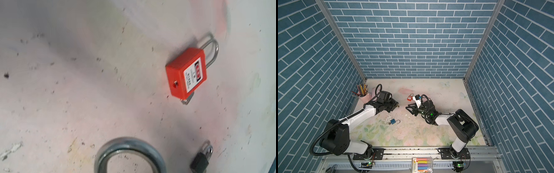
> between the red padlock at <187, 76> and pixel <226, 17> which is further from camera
Pixel <226, 17>
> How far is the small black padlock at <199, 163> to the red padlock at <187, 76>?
15.9 cm
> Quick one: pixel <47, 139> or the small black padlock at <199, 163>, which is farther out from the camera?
The small black padlock at <199, 163>
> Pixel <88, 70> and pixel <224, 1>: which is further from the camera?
Pixel <224, 1>
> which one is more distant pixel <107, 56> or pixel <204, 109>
Pixel <204, 109>
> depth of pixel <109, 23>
17.9 cm
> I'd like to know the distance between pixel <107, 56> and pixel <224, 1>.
19.3 cm
